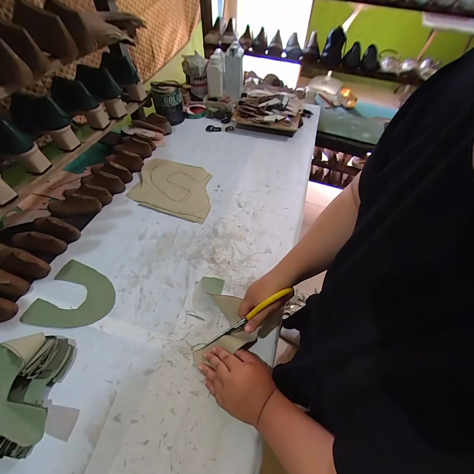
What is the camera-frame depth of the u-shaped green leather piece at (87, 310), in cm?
54.0
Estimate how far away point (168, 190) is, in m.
0.751
